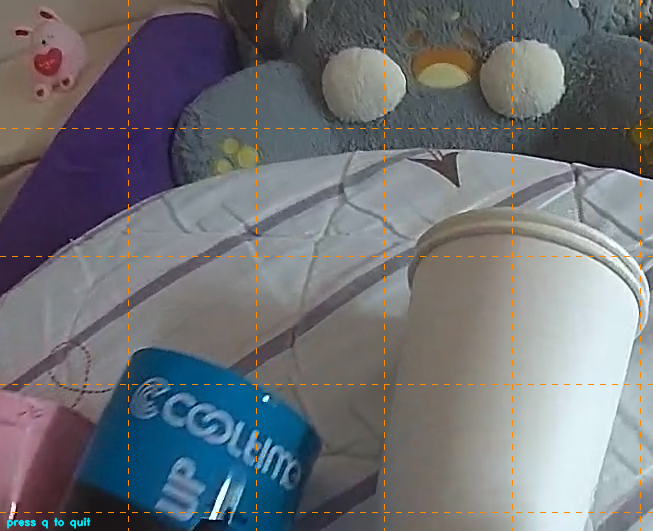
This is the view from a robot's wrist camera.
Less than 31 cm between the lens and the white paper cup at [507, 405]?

Yes.

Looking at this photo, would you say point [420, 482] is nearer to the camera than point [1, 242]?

Yes.

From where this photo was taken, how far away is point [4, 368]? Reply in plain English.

From the viewpoint of this photo, point [4, 368] is 25.8 cm away.

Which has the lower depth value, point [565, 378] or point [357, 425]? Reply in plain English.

Of point [565, 378] and point [357, 425], the lower depth value goes to point [565, 378].

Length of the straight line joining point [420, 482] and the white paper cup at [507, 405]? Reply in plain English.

The white paper cup at [507, 405] lies at a distance from point [420, 482] of about 2.8 cm.

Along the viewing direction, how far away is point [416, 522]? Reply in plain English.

Point [416, 522] appears at a camera distance of 13.4 cm.

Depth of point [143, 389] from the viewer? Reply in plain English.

From the viewpoint of this photo, point [143, 389] is 15.6 cm away.

